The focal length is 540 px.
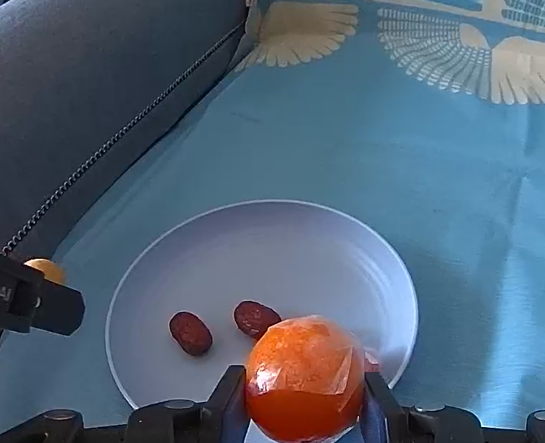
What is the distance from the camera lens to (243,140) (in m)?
0.50

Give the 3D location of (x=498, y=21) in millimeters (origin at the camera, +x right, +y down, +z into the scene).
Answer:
(264, -242, 577)

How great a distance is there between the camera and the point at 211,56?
0.60 m

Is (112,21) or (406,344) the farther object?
(112,21)

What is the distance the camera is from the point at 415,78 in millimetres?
557

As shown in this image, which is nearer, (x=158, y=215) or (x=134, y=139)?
(x=158, y=215)

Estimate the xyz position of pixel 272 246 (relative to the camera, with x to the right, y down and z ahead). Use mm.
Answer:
(0, 18, 391)

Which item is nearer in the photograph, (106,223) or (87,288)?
(87,288)

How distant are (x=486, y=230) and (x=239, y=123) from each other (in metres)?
0.26

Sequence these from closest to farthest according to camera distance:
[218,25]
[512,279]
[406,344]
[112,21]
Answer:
[406,344]
[512,279]
[112,21]
[218,25]

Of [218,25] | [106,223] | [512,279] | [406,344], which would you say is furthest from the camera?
[218,25]

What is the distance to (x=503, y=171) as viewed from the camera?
43.7 cm

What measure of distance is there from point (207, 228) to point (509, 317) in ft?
0.73

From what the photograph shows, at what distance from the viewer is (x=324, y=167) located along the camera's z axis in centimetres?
46.8

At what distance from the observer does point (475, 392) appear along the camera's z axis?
0.969 ft

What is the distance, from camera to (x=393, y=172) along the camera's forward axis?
0.45 meters

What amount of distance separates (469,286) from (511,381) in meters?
0.08

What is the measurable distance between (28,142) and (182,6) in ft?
0.80

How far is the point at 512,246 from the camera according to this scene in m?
0.38

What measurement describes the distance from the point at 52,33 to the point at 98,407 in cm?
31.1

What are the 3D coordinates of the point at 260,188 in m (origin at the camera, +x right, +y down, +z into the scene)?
(-0.010, -0.028, 0.454)

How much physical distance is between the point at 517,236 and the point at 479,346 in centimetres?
10.9

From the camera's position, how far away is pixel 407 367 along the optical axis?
12.47 inches
